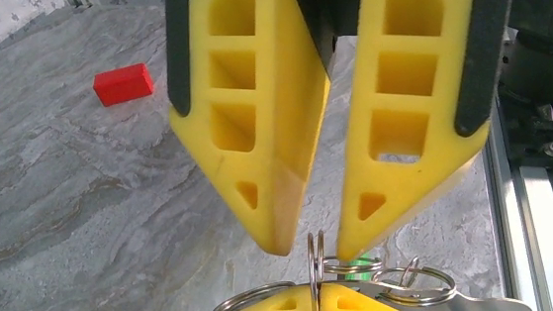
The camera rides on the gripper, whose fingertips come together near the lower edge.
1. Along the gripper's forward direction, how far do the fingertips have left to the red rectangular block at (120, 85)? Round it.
Something like 0.38 metres.
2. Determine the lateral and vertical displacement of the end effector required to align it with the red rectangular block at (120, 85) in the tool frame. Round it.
It's 0.23 metres left and 0.04 metres down in the gripper's frame.
